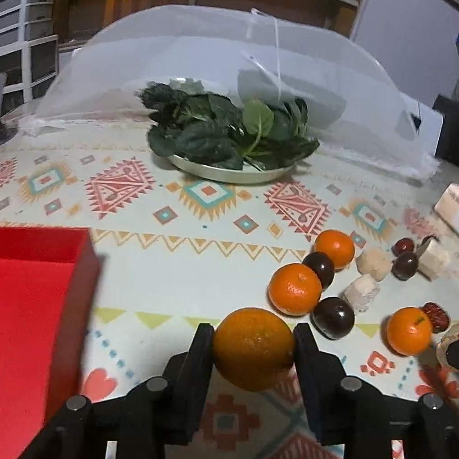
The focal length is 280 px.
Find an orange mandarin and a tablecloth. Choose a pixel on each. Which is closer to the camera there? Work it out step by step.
Orange mandarin: pixel (254, 348), depth ≈ 10.3 cm
Tablecloth: pixel (175, 242), depth ≈ 20.8 cm
Depths: 10.3 < 20.8
Closer to the camera: orange mandarin
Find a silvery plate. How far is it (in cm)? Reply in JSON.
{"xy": [229, 173], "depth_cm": 26.1}
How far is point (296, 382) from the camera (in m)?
0.153
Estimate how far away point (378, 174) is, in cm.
39.9
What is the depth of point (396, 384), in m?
0.163
